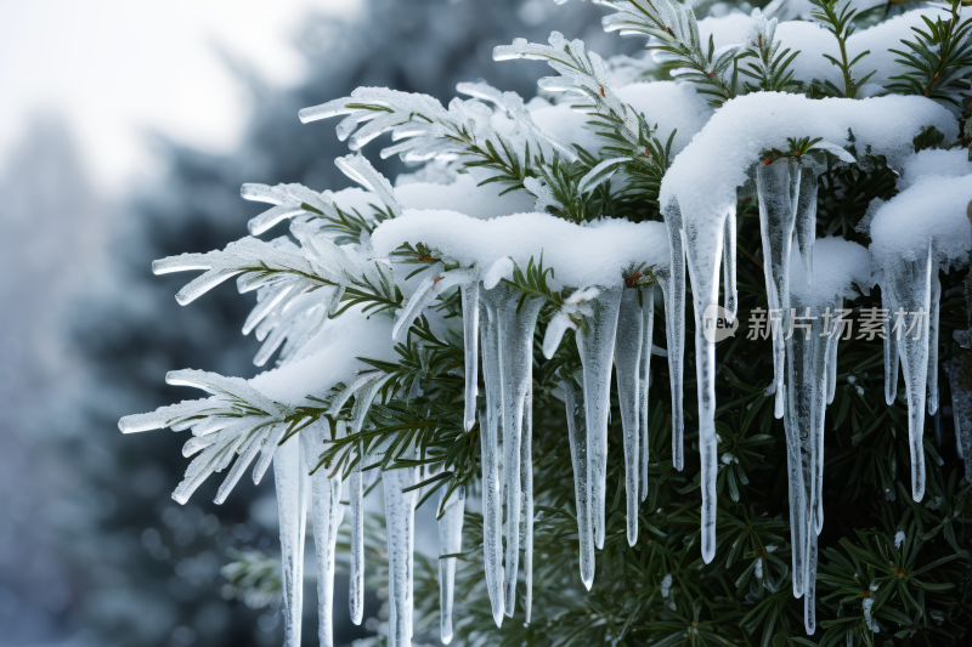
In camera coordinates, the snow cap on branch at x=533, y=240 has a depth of 46.0 cm.
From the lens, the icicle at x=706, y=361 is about 42.3 cm away.
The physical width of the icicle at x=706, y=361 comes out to 2.5 cm.
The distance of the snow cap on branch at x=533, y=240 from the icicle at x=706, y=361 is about 12.4 cm.
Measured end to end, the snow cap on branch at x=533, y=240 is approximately 17.7 cm.
